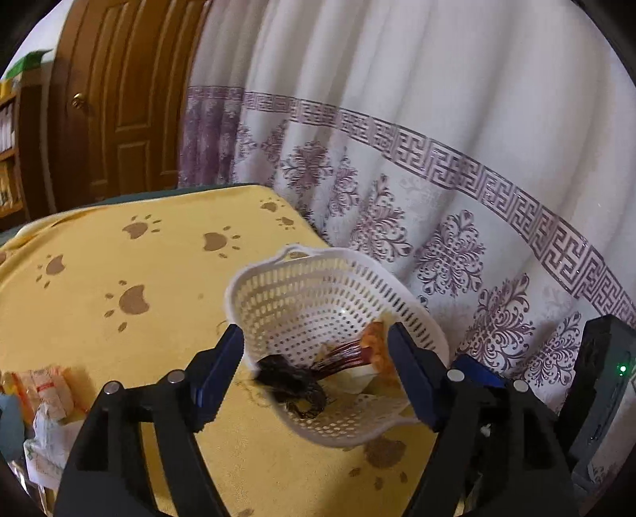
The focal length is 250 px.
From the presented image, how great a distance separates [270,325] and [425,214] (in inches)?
8.71

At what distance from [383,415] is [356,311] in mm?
139

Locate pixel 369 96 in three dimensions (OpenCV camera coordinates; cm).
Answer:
(8.7, -26.9, 32.2)

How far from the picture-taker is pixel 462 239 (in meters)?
0.30

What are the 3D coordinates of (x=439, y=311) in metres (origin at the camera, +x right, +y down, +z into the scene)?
(0.200, 0.080, 0.354)

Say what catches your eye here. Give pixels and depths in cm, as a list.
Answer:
- dark foil snack [294,388]: 13.1 cm
- white basket [413,314]: 22.1 cm

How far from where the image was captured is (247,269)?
0.638ft

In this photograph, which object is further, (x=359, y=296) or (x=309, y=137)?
(x=309, y=137)

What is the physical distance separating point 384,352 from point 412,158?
8.49 inches

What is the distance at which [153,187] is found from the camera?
102.6 cm

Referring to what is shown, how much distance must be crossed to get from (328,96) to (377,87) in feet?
0.42

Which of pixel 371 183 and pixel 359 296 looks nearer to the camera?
pixel 359 296

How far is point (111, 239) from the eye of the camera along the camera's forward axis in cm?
26.1

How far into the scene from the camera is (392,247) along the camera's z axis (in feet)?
1.03

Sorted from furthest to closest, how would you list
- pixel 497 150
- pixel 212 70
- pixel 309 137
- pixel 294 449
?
1. pixel 212 70
2. pixel 309 137
3. pixel 497 150
4. pixel 294 449

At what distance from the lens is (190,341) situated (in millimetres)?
204

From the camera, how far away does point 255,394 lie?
0.609 feet

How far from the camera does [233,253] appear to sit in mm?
314
